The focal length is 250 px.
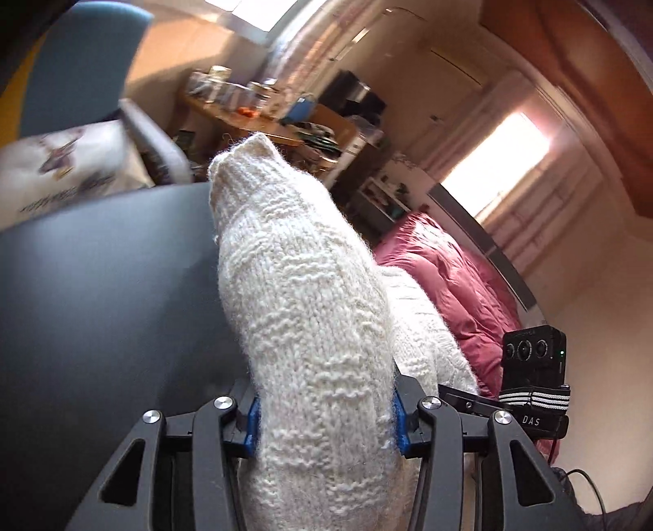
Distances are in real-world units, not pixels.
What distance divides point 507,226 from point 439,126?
1287 mm

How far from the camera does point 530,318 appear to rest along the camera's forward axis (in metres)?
2.316

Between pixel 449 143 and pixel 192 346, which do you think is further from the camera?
pixel 449 143

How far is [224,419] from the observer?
2.88 inches

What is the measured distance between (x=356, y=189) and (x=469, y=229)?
127.0 centimetres

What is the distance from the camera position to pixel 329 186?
214.5cm

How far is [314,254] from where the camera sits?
0.096m

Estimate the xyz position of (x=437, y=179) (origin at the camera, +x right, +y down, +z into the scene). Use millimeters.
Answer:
(1169, -1114, 2286)

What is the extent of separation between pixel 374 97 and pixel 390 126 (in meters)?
0.439

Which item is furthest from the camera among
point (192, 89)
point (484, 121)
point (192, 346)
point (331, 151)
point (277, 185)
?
point (484, 121)

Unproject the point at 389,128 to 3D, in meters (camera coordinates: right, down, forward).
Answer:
(0.688, -1.694, 2.251)

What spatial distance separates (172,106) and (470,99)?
2.721 m

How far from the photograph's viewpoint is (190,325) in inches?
9.92

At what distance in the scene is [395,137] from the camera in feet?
7.473

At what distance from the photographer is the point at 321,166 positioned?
1494 mm

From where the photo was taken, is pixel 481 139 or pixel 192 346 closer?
pixel 192 346

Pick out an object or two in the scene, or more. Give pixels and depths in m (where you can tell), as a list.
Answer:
- padded seat [102, 306]
- folded cream sweater [303, 311]: 0.088 m

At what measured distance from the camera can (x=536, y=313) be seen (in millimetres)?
2266
